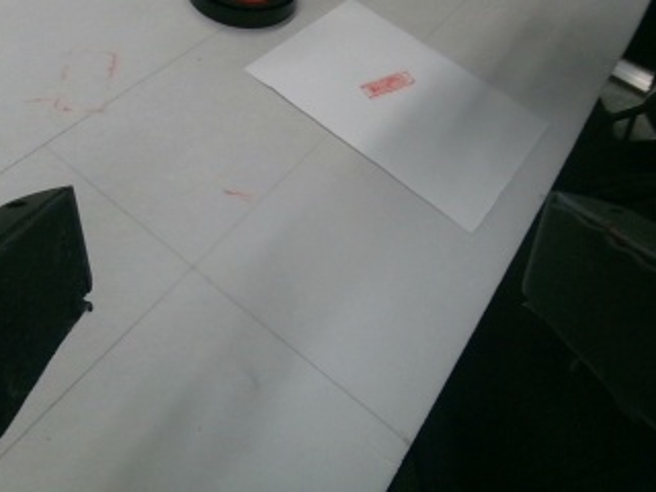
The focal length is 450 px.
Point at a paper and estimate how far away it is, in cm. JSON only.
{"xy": [443, 130], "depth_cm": 24.5}
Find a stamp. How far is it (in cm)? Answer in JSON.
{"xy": [392, 83], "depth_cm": 25.7}
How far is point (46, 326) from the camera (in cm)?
7.4
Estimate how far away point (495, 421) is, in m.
0.191
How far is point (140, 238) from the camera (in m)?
0.186
